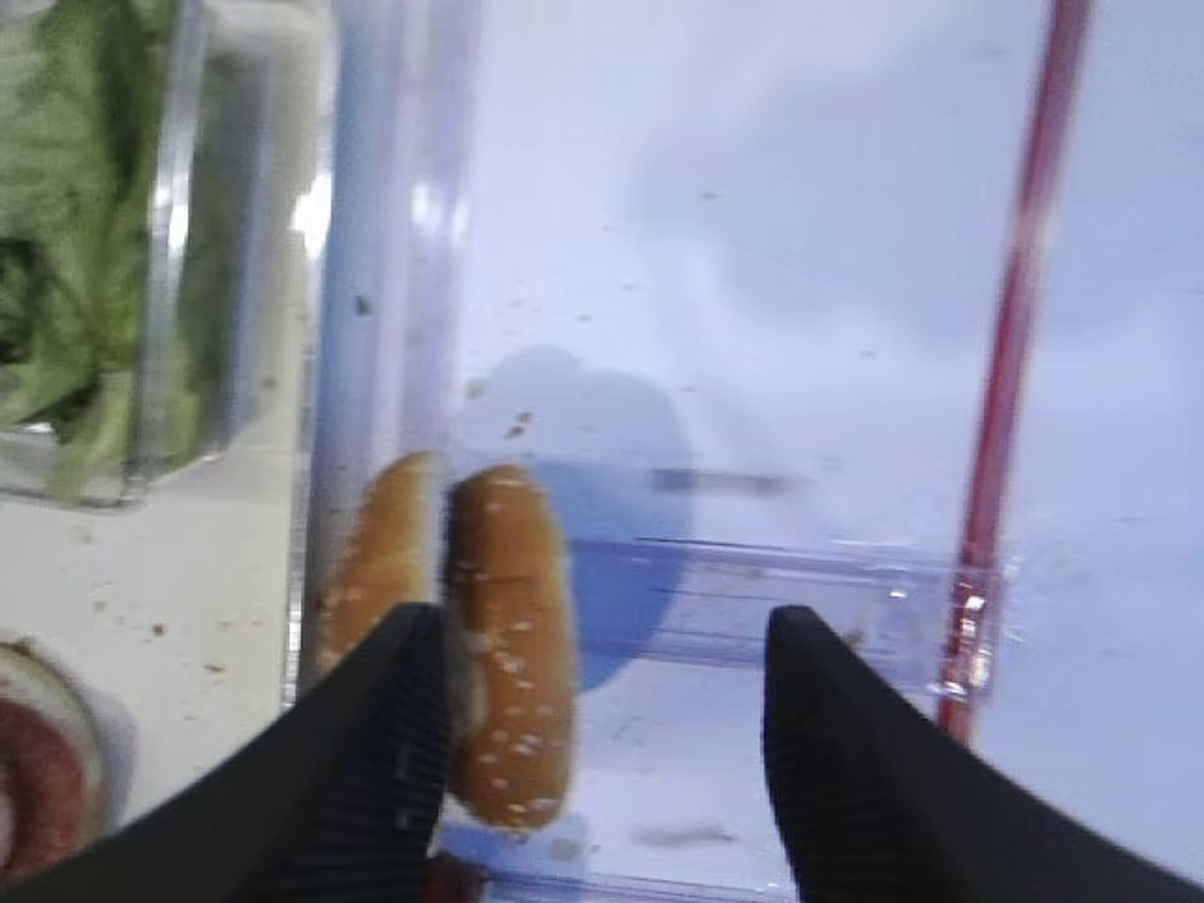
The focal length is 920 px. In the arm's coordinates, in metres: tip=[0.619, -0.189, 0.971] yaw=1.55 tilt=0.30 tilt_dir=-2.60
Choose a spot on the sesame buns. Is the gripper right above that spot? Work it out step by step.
Sesame buns: at (506, 659)
Where the gripper would land: (685, 468)
Error right in the picture ≈ -0.033 m
Error up in the picture ≈ -0.029 m
Picture right, in the arm's axes = (cos(yaw), sin(yaw)) = (cos(1.55), sin(1.55)) = (0.021, 1.000)
Picture up, in the arm's axes = (-sin(yaw), cos(yaw)) = (-1.000, 0.021)
Move = error right * picture right + error up * picture up = -0.033 * (0.021, 1.000) + (-0.029) * (-1.000, 0.021) = (0.028, -0.034) m
Goal = tip + move = (0.619, -0.189) + (0.028, -0.034) = (0.647, -0.223) m
Distance to move = sqrt(0.028^2 + (-0.034)^2) = 0.044 m
Lined up (within 0.02 m)? 0.044 >= 0.02, so no
